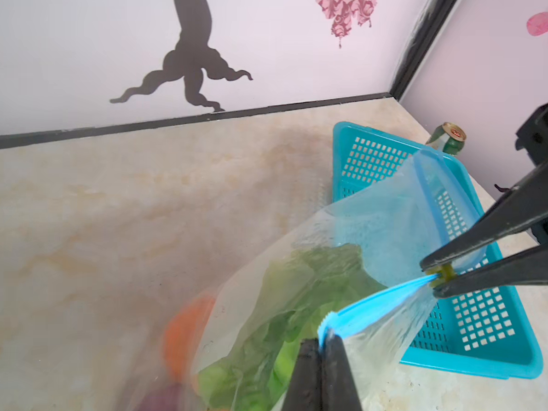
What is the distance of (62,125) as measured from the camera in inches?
20.69

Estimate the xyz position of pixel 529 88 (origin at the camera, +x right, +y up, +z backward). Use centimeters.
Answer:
(56.8, 24.2, -59.3)

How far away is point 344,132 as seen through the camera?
50.4 centimetres

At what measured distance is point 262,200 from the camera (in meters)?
0.51

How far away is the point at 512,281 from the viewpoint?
0.12 m

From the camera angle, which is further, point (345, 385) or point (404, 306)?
point (404, 306)

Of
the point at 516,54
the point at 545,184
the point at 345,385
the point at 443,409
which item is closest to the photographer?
the point at 345,385

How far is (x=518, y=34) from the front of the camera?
1.920 feet

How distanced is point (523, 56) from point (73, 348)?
2.948 feet

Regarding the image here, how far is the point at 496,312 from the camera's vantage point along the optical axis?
0.39m

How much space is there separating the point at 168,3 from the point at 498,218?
517 mm

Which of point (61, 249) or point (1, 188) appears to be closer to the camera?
point (61, 249)

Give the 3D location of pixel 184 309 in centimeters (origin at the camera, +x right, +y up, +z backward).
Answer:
(-10.2, -11.2, -39.4)

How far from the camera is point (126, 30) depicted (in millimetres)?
470

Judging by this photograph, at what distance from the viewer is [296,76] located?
0.68 meters

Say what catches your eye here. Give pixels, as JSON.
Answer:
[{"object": "blue zipper", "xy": [373, 303]}]

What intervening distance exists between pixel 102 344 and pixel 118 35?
15.19 inches

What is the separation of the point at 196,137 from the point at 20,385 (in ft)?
1.19
